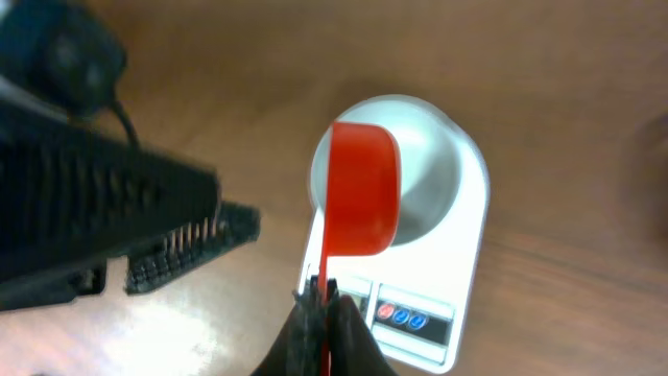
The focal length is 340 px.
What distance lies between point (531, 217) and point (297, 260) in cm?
22.9

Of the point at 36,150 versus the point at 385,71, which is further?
the point at 385,71

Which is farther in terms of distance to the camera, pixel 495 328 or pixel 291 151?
pixel 291 151

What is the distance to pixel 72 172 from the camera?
0.340ft

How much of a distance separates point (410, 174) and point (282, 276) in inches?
7.06

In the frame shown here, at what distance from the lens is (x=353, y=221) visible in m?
0.12

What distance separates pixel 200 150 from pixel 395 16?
0.967ft

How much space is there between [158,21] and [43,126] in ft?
1.80

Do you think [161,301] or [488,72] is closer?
[488,72]

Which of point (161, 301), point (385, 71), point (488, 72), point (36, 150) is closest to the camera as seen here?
point (36, 150)

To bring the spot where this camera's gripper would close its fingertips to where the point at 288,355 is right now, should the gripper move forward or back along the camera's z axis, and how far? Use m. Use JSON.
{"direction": "back", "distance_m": 0.034}

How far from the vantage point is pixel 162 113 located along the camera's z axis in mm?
496

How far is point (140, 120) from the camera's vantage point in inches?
20.13

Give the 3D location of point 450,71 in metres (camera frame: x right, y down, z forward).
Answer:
(0.123, -0.119, 0.347)

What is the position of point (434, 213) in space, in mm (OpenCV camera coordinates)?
(86, 22, 280)

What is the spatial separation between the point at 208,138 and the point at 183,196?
369 millimetres

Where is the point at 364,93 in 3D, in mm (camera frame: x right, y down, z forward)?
(38, -105, 378)

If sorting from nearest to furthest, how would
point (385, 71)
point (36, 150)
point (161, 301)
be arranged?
point (36, 150), point (385, 71), point (161, 301)

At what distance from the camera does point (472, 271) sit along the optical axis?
28.4cm

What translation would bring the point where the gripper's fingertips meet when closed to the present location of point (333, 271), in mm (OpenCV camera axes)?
(3, 46, 233)

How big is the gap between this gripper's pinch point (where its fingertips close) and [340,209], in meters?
0.04

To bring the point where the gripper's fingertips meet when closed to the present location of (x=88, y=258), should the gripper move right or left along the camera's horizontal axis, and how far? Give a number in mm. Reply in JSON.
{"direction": "left", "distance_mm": 70}

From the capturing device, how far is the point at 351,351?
6.2 centimetres

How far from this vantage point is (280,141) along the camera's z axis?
40.7 cm

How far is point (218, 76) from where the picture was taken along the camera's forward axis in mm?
469

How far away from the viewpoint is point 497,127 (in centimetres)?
31.9

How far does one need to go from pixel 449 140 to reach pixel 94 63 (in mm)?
228
